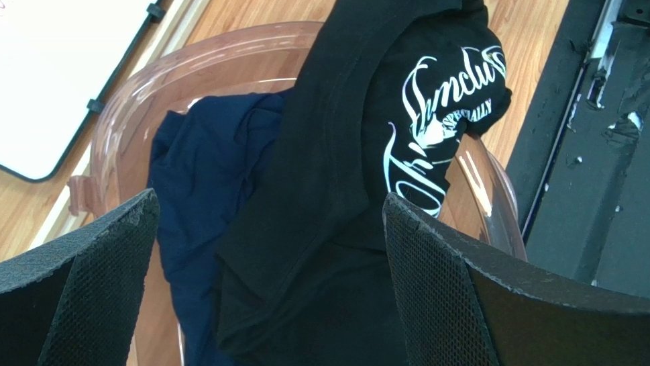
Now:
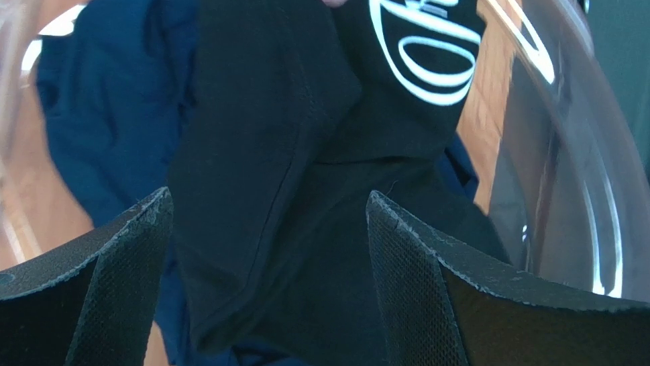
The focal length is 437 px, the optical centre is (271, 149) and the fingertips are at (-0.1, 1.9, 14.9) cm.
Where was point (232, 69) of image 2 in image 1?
[293, 170]
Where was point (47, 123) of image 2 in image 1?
[150, 168]
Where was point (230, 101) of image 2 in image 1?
[287, 189]
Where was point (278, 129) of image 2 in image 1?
[313, 214]
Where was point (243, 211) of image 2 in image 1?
[278, 259]
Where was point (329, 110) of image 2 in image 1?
[347, 210]
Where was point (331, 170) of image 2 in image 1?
[338, 248]
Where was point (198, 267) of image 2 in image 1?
[237, 290]
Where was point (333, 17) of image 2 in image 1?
[361, 158]
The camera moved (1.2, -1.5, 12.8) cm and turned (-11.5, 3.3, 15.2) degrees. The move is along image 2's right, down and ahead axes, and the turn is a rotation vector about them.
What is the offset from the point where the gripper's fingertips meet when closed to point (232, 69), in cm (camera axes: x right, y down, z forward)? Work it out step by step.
Same point in image 1: (293, 170)
Lens distortion: small
Corrected for the turn = (293, 170) rotated by (11.5, -3.3, -15.2) degrees = (261, 80)
Disparity in x = 261 - 232 = 29 px
Pixels from centre = 261 - 271 = -10 px
Depth = (focal length * move right - pixels from centre * move ahead) / disparity = (437 * 1.2 - (-10) * 12.8) / 29 = (524.4 - (-128)) / 29 = 652.4 / 29 = 22.5 cm
Right of the camera = (x - centre x) * depth / focal length = (232 - 271) * 22.5 / 437 = -2.0 cm
Down from the camera = (y - centre y) * depth / focal length = (69 - 149) * 22.5 / 437 = -4.1 cm
From the fingertips = (right, down, depth) - fingertips = (-2.0, -4.1, 22.5) - (-0.1, 1.9, 14.9) = (-1.9, -6.0, 7.6) cm
Between the fingers? no
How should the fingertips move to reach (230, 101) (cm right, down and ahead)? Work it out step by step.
Same point in image 1: (287, 189)
Lens distortion: small
Corrected for the turn = (287, 189) rotated by (11.5, -3.3, -15.2) degrees = (260, 100)
Disparity in x = 260 - 230 = 30 px
Pixels from centre = 260 - 271 = -11 px
Depth = (focal length * move right - pixels from centre * move ahead) / disparity = (437 * 1.2 - (-11) * 12.8) / 30 = (524.4 - (-140.8)) / 30 = 665.2 / 30 = 22.2 cm
Right of the camera = (x - centre x) * depth / focal length = (230 - 271) * 22.2 / 437 = -2.1 cm
Down from the camera = (y - centre y) * depth / focal length = (101 - 149) * 22.2 / 437 = -2.4 cm
From the fingertips = (right, down, depth) - fingertips = (-2.1, -2.4, 22.2) - (-0.1, 1.9, 14.9) = (-2.0, -4.3, 7.3) cm
Between the fingers? no
